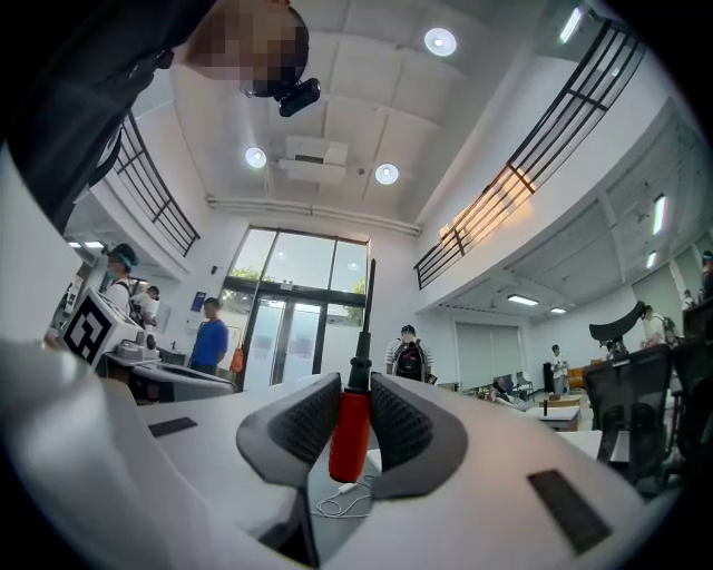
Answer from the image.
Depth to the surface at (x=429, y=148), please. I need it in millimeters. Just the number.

3472

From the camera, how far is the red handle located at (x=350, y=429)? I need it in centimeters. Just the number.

9.3

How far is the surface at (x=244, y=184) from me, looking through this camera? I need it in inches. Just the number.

158.2

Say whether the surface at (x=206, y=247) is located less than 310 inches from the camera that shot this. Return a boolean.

true

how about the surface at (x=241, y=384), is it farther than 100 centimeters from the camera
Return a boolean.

true

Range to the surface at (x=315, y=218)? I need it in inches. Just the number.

177.3

